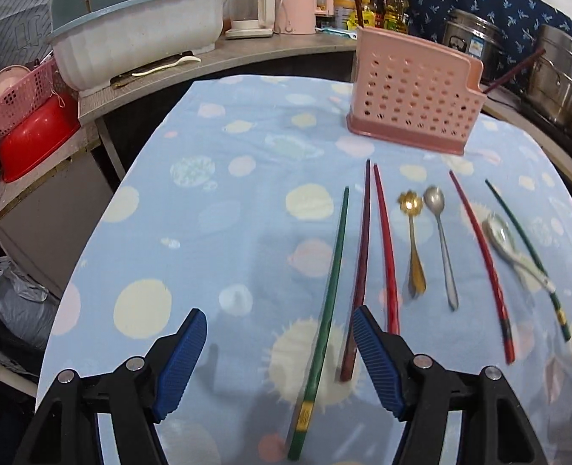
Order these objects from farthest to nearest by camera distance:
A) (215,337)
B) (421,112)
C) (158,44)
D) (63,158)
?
1. (158,44)
2. (63,158)
3. (421,112)
4. (215,337)

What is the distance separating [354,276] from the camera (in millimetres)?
200

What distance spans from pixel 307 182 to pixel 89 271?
232 mm

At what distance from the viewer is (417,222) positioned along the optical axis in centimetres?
23.7

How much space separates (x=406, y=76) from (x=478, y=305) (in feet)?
0.853

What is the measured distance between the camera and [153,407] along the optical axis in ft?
0.181

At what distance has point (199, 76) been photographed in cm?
41.7

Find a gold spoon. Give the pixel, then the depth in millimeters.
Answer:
[413, 241], 222 millimeters

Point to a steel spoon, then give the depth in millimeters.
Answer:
(441, 245), 219 millimeters

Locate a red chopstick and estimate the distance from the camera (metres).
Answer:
(386,258), 0.209 metres

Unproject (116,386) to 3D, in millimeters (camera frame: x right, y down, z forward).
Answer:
(-50, 45, 56)

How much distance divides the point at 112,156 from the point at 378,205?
19.62 inches

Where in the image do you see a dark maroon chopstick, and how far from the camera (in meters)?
(362, 265), 0.204 meters

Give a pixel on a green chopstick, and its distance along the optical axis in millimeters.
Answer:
(329, 301), 186 millimeters

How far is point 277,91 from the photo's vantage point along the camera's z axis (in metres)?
0.398

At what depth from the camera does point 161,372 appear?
2.65 inches

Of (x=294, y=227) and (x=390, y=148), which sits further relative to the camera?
(x=390, y=148)

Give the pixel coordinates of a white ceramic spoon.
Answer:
(508, 245)

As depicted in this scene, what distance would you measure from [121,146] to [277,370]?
1.689 feet

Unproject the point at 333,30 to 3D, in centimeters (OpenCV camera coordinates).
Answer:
(17.6, -72.5, 72.2)

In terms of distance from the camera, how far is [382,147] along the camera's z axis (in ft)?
1.025

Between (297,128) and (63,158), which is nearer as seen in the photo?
(297,128)

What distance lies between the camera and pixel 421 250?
0.215m
